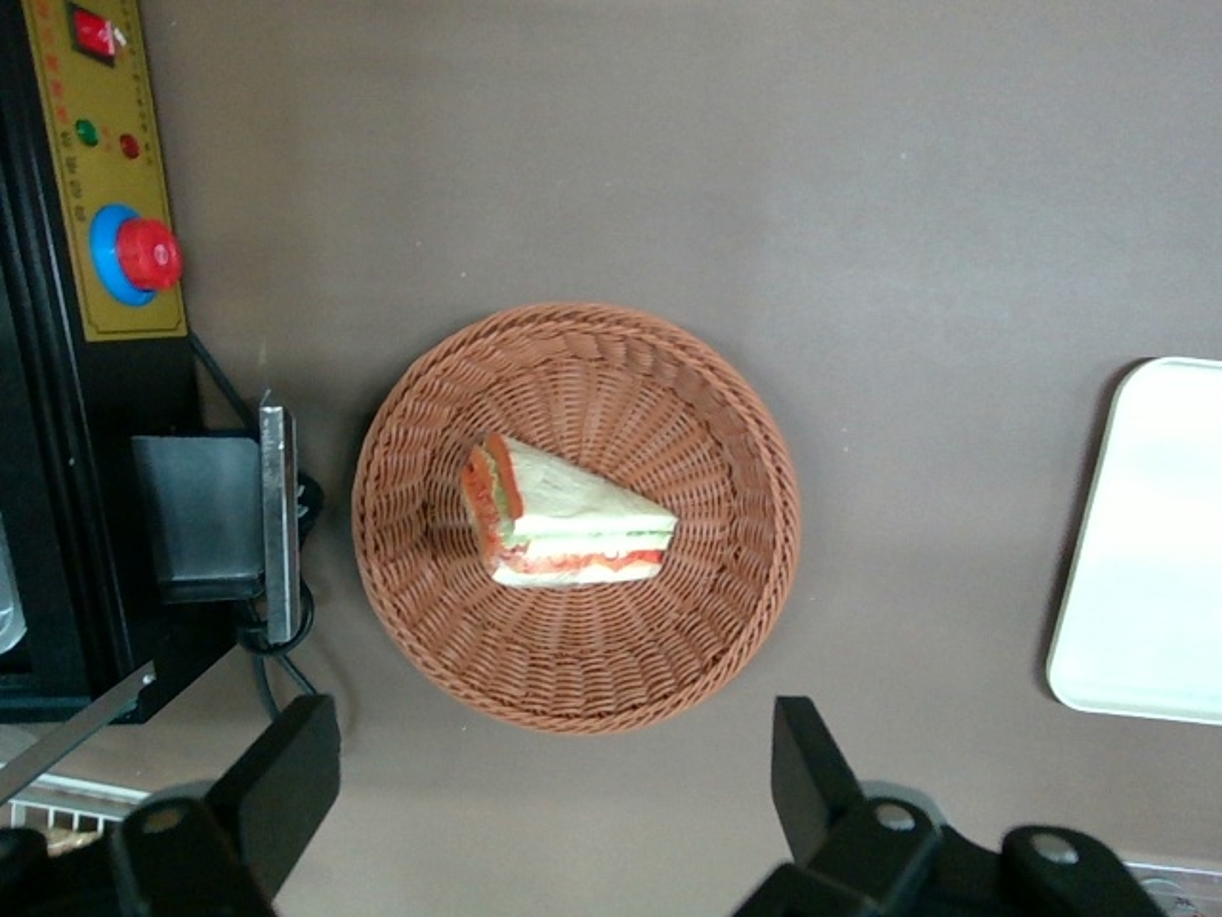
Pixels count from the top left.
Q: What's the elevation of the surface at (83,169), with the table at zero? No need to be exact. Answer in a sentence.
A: Its height is 0.10 m.
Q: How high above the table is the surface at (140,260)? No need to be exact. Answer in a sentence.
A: It's 0.09 m up.
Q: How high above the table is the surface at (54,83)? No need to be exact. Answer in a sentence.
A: Its height is 0.11 m.
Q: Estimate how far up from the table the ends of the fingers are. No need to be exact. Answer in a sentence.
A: The tips are 0.37 m up.
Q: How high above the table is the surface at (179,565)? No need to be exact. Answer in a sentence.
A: Its height is 0.06 m.
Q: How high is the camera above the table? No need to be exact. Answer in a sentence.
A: The camera is at 0.52 m.
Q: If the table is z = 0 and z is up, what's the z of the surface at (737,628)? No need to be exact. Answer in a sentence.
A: Its height is 0.05 m.
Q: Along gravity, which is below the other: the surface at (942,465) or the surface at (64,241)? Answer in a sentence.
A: It's the surface at (942,465).
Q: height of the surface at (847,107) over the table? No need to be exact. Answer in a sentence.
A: Its height is 0.00 m.
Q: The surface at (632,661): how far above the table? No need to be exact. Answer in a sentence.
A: It's 0.02 m up.
